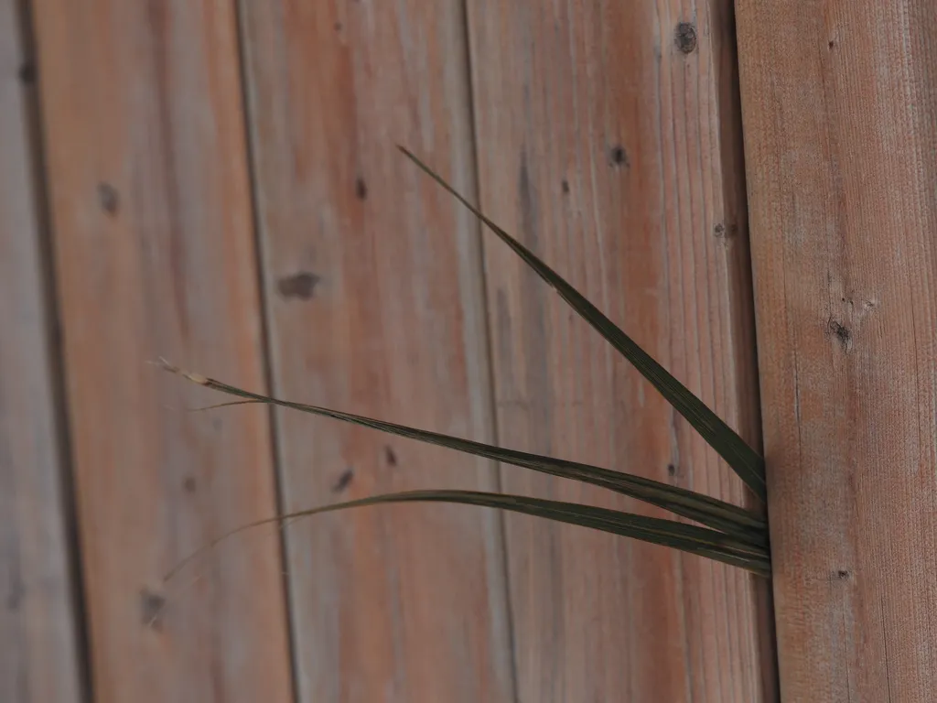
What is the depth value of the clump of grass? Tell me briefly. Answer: 86.7 cm.
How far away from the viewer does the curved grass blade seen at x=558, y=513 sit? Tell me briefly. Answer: 83.0 cm from the camera.
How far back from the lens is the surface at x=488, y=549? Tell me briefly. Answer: Maybe 106.5 cm.
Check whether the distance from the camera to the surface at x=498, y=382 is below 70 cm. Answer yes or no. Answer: no
